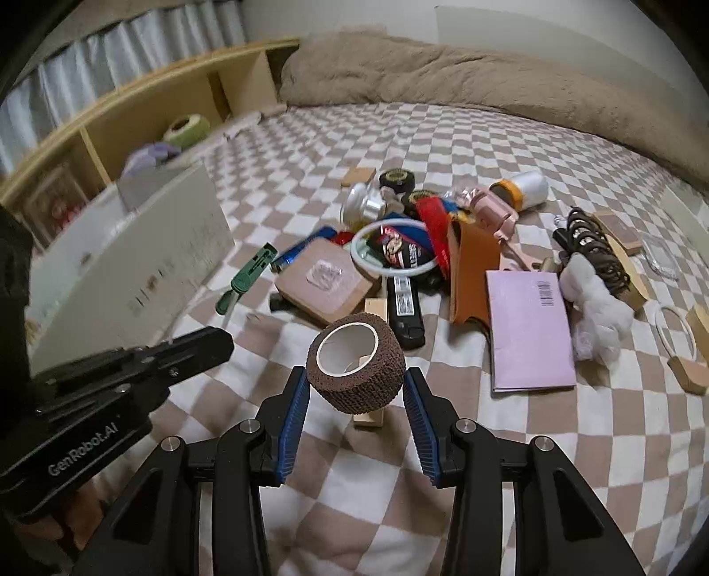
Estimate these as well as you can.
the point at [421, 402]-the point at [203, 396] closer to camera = point at [421, 402]
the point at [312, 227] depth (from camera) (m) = 0.314
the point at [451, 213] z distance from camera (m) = 0.278
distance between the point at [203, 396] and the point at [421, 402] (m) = 0.175
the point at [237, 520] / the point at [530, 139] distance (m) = 0.683
